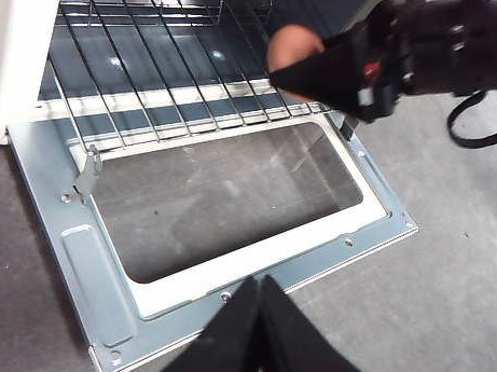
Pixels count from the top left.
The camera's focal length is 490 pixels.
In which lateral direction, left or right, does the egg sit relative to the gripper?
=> right
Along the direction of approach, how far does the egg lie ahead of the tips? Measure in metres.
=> 0.260
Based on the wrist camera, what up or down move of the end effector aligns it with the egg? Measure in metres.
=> up: 0.033
